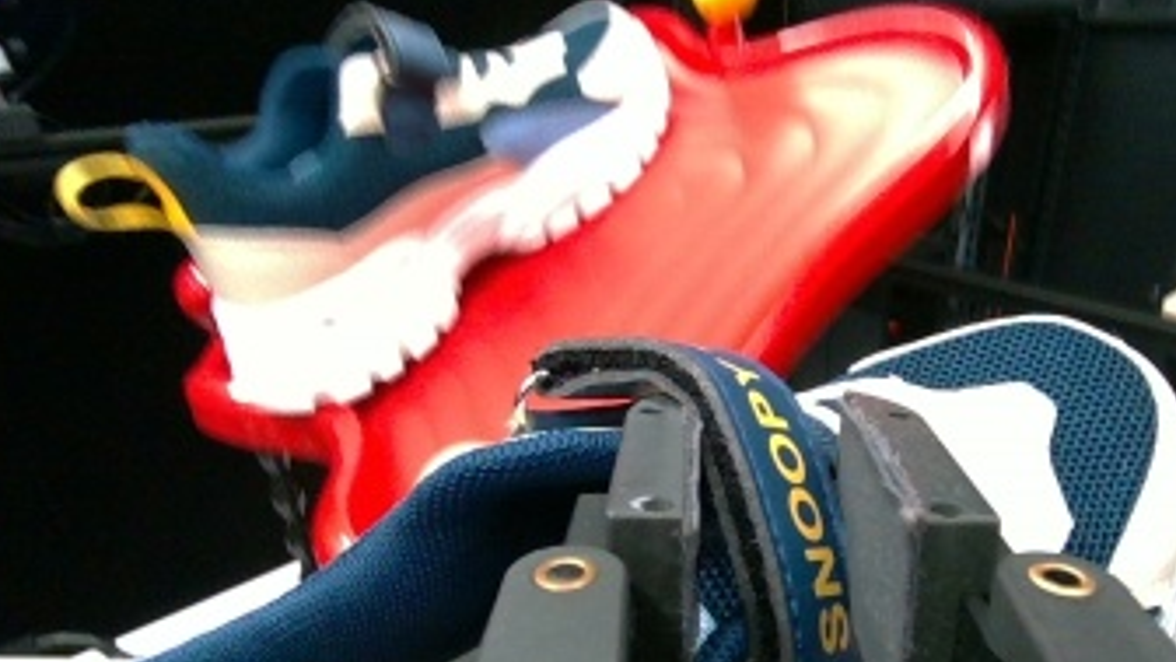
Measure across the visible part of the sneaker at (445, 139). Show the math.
Actual span ≈ 20.1 cm
Opposite edges: (212, 282), (639, 21)
Apparent span = √((639 - 212)² + (282 - 21)²) = 500 px
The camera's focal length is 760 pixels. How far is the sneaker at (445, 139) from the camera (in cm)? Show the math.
Depth = focal length · actual span / apparent span = 760 · 20.1 / 500 = 30.6 cm
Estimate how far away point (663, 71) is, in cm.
34.2
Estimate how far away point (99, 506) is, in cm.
111.8
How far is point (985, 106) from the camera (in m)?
0.256
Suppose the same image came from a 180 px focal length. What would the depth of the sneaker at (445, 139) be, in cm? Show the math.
Depth = focal length · actual span / apparent span = 180 · 20.1 / 500 = 7.2 cm
